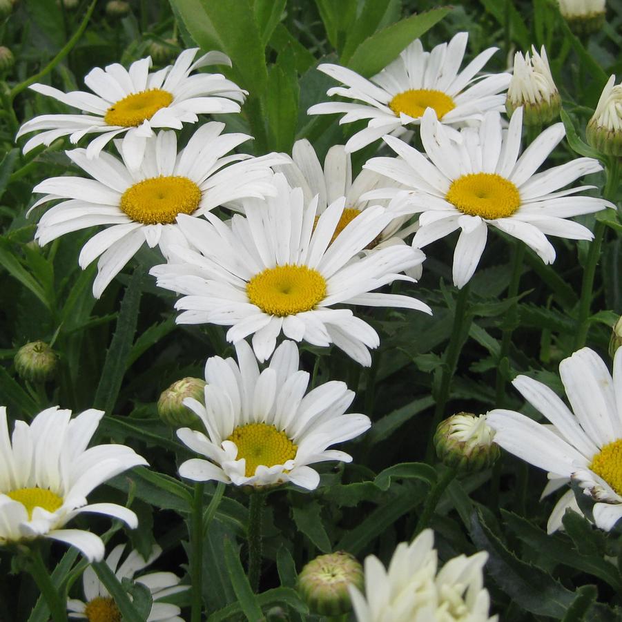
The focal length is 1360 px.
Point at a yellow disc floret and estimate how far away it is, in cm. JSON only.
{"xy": [160, 199], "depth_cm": 43.4}
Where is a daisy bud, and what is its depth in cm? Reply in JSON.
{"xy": [533, 89], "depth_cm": 44.3}
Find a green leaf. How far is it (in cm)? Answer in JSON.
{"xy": [119, 345], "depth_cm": 43.9}
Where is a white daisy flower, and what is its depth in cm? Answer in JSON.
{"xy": [288, 273], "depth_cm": 41.5}
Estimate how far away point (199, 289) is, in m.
0.390
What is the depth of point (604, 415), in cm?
37.8
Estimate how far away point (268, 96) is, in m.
0.472
